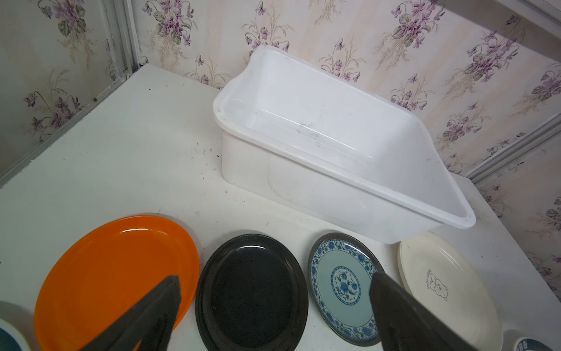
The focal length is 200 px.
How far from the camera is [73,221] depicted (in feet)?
0.840

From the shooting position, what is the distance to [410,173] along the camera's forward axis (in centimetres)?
43.1

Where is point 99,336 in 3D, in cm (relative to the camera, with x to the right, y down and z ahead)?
(-5.6, 4.8, 6.1)

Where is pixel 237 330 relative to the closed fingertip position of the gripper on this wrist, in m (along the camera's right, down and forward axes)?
(-0.048, 0.125, 0.139)

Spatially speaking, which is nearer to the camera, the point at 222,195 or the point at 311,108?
the point at 222,195

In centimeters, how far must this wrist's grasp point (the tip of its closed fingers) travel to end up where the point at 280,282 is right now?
21.5

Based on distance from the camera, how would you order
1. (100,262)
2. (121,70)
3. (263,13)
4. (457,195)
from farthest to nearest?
(121,70) > (263,13) > (457,195) > (100,262)

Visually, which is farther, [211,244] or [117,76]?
[117,76]

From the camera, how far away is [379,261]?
374 millimetres

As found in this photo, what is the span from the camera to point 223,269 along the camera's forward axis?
0.875 ft

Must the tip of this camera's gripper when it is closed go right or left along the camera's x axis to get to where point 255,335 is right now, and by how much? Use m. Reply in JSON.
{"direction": "left", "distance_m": 0.026}

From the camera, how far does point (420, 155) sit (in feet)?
1.383

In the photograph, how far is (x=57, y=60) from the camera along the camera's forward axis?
0.348 meters

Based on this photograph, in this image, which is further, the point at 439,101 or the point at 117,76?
the point at 439,101

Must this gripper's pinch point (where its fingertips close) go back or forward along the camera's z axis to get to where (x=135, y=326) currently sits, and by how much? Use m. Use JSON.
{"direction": "back", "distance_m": 0.030}

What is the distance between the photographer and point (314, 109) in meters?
0.515

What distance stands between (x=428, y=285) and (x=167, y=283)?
1.551 feet

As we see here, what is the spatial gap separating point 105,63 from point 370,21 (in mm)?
628

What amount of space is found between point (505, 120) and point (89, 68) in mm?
1129

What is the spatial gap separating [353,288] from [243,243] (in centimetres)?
19.2

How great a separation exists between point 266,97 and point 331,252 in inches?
14.87

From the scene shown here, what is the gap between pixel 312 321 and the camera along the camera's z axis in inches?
10.85

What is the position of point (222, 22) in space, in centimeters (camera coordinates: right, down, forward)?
(-13.3, -34.3, 47.6)

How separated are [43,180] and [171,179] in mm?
158

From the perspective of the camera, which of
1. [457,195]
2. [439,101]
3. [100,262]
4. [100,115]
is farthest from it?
[439,101]

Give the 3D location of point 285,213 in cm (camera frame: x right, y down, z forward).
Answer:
(1.5, 7.0, 37.0)

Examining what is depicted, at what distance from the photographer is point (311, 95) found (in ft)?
1.626
